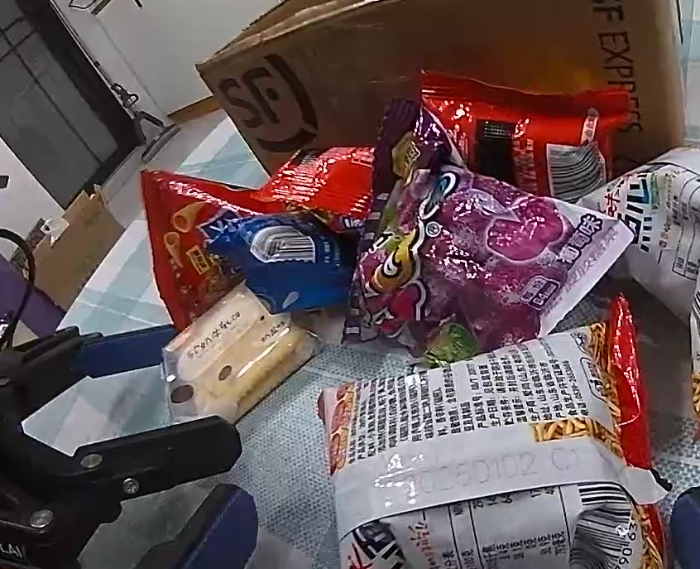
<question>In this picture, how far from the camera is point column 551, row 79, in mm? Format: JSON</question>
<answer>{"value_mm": 153}</answer>
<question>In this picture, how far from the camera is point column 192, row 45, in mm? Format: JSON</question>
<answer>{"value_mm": 2238}</answer>
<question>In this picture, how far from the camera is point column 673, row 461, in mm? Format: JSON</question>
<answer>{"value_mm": 117}</answer>
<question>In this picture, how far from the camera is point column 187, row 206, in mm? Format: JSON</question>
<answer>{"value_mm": 211}</answer>
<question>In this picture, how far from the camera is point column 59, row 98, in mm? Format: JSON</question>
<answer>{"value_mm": 2380}</answer>
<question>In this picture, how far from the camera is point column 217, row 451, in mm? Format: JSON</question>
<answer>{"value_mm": 144}</answer>
